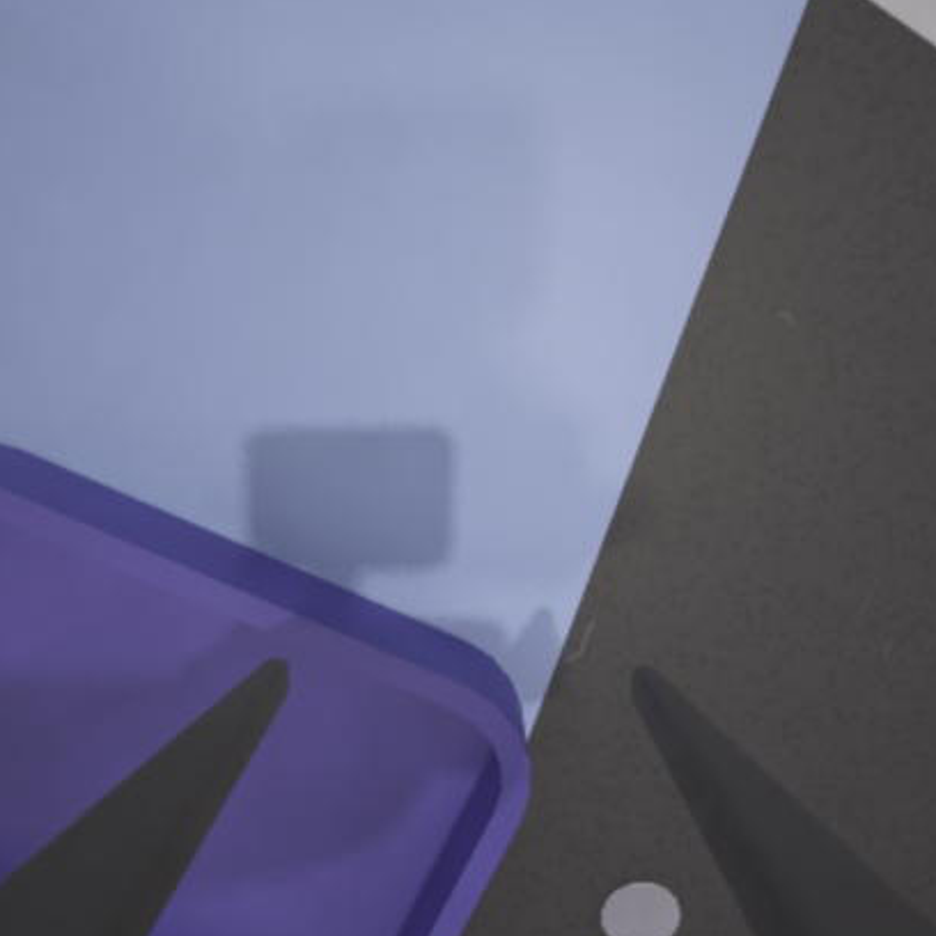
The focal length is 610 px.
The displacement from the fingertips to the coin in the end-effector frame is 5.9cm right, 11.9cm down and 6.7cm forward.
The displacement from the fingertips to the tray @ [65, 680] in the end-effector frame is 12.1cm left, 3.4cm down and 6.6cm forward.
